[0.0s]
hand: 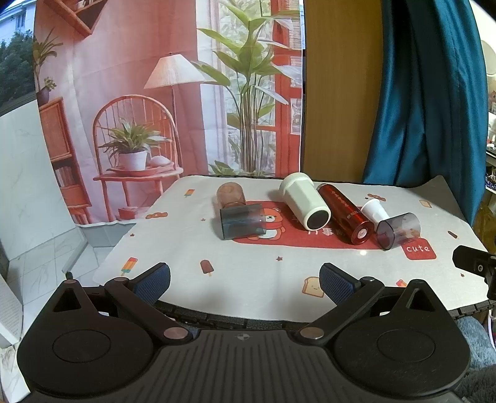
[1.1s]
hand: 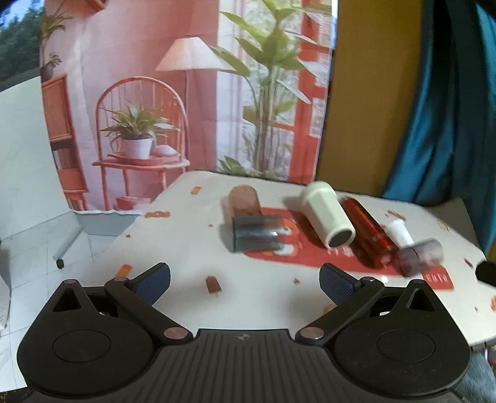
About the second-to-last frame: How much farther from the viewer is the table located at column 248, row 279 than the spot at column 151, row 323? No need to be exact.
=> Close to 34 cm.
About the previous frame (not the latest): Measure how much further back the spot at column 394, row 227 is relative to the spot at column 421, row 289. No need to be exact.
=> Just about 34 cm.
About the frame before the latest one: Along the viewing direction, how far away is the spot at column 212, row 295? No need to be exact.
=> Looks like 37 cm.
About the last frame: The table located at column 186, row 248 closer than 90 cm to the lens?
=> yes
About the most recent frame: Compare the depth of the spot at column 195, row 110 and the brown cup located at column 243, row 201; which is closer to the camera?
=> The brown cup located at column 243, row 201.
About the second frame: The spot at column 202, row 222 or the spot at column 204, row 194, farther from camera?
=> The farther one is the spot at column 204, row 194.
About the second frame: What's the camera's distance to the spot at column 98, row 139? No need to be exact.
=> It's about 81 cm away.
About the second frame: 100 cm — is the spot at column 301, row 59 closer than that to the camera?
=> yes
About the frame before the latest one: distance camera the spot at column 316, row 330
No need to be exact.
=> Maybe 6 cm.
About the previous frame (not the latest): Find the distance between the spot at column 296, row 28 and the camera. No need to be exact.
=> Roughly 64 cm.
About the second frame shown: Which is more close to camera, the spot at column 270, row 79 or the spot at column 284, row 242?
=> Should be the spot at column 284, row 242.
